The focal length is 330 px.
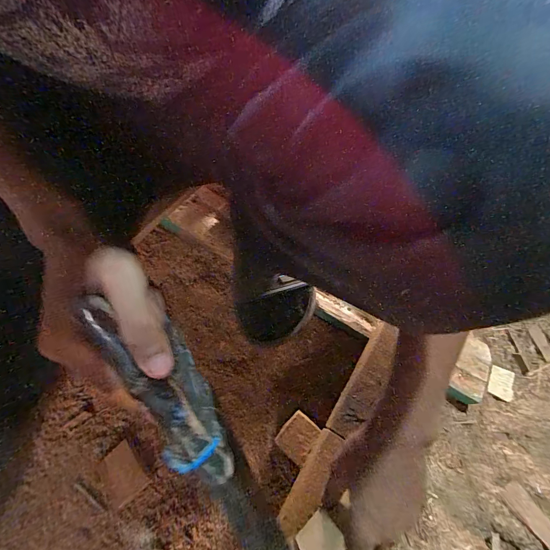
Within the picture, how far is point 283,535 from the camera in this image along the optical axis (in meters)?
0.404

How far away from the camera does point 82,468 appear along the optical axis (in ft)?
1.425

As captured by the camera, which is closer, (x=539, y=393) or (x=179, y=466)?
(x=179, y=466)

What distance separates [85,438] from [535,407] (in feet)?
2.004

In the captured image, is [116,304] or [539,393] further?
[539,393]

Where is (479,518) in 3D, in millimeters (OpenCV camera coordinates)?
(246, 294, 393)

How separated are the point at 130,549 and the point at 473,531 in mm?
405

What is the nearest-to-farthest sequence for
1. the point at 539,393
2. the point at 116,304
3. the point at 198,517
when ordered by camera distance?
the point at 116,304 → the point at 198,517 → the point at 539,393

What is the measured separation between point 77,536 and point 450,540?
1.425 ft

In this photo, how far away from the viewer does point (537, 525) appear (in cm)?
37.9

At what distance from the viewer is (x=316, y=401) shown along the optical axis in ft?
1.497

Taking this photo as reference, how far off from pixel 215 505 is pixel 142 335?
340 mm

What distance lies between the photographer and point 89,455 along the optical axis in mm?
440

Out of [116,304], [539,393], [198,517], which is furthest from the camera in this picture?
[539,393]

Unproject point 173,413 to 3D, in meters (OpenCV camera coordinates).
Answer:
(-0.060, 0.084, 0.204)

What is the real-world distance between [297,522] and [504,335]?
38.7 cm

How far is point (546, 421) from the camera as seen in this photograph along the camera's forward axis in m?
0.443

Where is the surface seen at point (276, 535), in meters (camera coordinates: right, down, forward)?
(0.003, 0.313, 0.404)

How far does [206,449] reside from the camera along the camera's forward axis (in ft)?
0.676

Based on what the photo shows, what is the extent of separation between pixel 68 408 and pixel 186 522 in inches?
8.21

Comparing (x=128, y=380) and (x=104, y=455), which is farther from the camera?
(x=104, y=455)

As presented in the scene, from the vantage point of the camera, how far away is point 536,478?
15.99 inches

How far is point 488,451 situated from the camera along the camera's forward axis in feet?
1.380
